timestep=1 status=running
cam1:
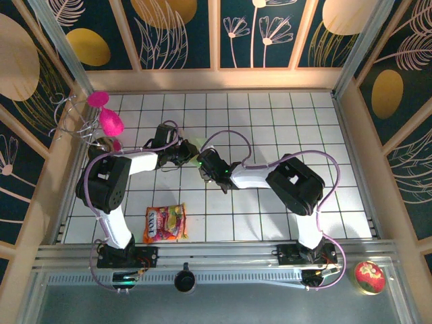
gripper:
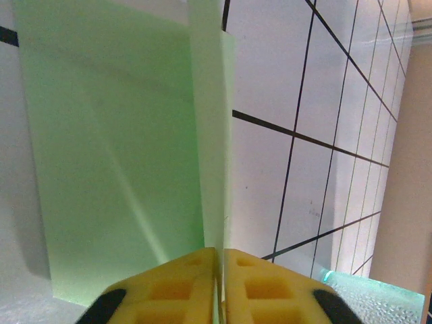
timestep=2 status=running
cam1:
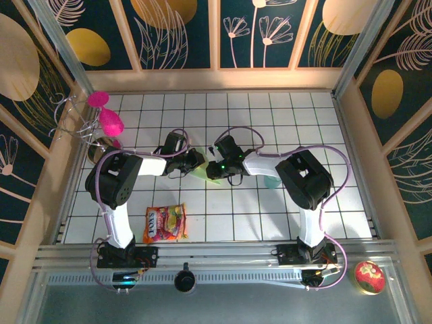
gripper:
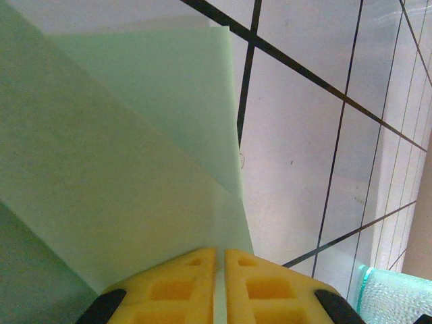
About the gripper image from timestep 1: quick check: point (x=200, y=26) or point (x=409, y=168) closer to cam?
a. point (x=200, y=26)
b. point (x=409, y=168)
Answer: a
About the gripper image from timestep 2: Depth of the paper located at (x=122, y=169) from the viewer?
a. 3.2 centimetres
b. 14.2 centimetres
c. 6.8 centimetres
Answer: c
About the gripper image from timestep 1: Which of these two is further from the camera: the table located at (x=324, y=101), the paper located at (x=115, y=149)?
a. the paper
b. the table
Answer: b
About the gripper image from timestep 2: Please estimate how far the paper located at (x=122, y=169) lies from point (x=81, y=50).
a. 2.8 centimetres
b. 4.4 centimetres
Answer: a
